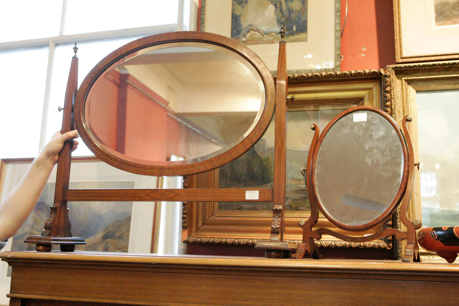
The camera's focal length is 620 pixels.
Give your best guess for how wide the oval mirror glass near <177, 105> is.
0.58 m
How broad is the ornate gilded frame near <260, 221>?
Just about 0.81 m.
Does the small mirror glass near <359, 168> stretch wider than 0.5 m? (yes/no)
No.
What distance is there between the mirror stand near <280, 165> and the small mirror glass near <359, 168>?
~0.24 m
